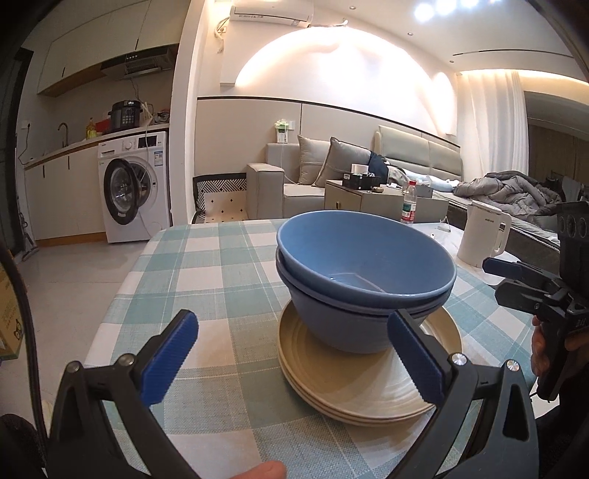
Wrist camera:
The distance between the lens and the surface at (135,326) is 0.22 meters.
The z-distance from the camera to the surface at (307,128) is 2.07 meters.
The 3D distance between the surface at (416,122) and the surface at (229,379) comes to 3.31 meters.
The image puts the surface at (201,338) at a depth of 0.23 meters.
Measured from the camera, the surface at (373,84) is 2.05 meters away.
